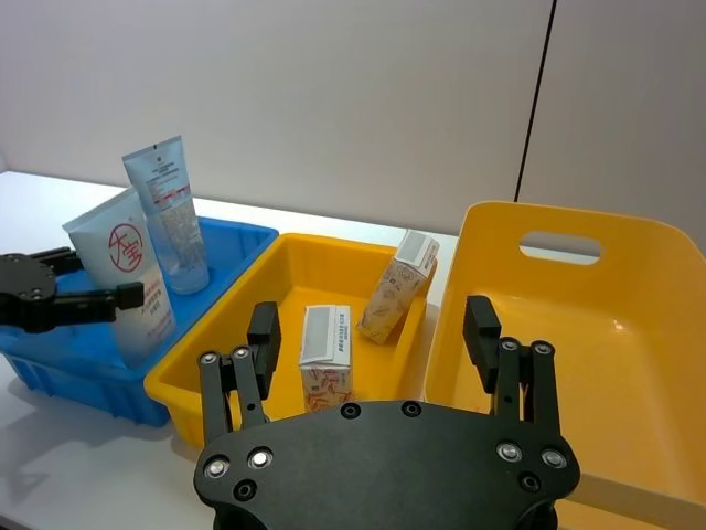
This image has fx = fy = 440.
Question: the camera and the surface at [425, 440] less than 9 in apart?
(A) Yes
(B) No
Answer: (A) Yes

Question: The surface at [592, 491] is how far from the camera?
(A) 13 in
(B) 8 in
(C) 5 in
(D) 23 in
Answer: (B) 8 in

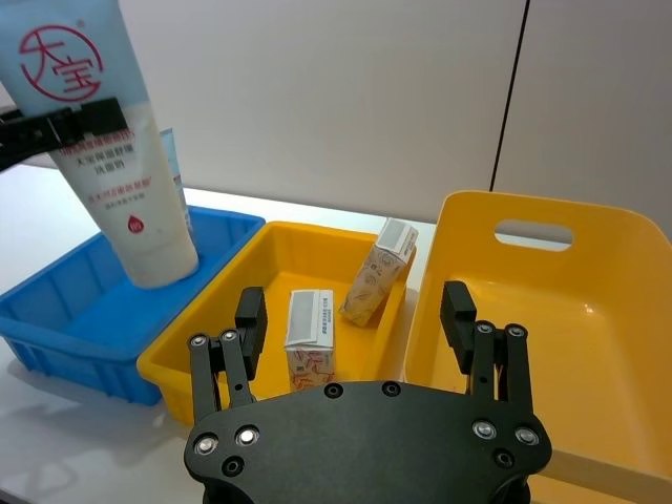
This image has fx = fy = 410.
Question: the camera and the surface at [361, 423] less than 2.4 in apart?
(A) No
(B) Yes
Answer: (A) No

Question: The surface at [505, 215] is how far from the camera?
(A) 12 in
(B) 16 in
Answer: (B) 16 in

